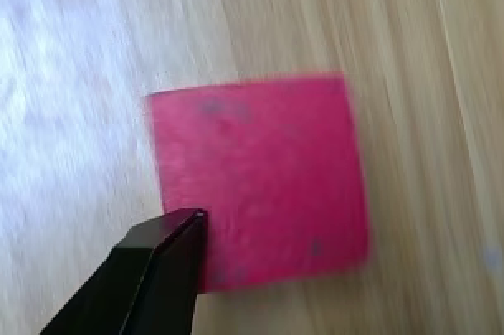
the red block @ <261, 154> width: 0.04 meters
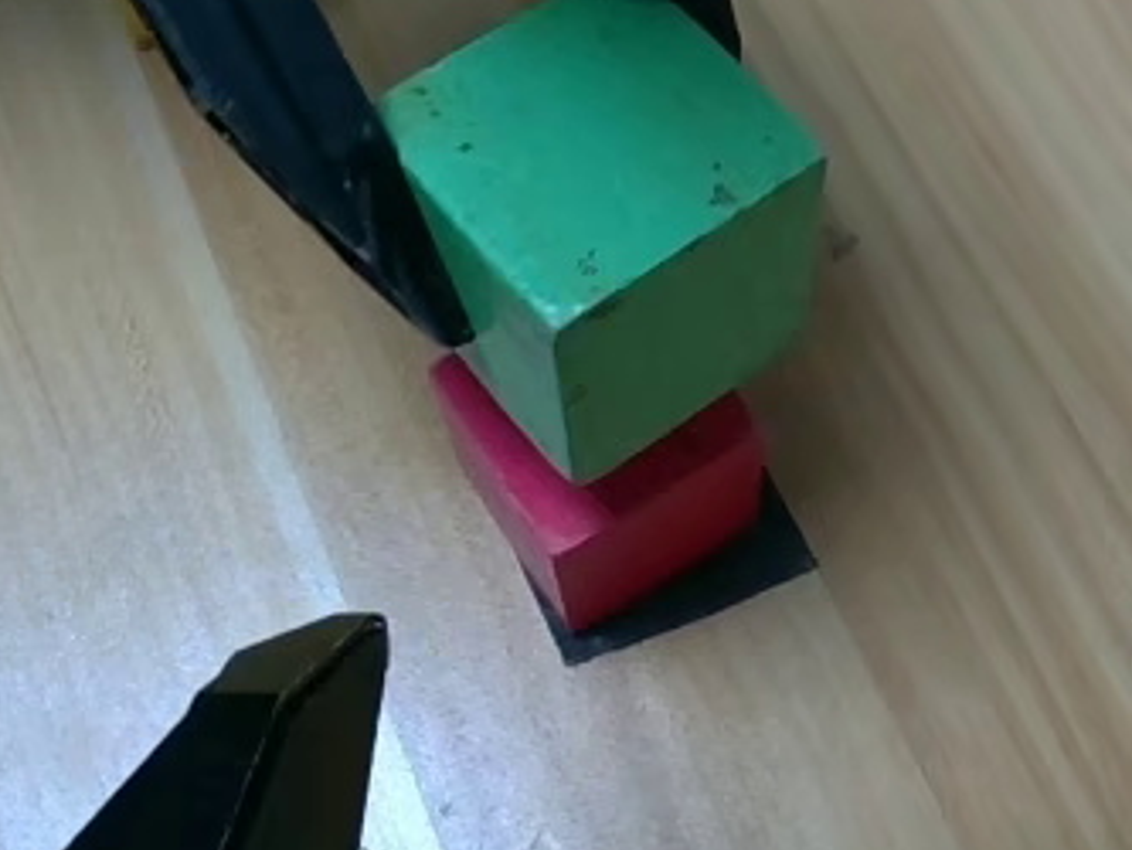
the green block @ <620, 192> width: 0.05 meters
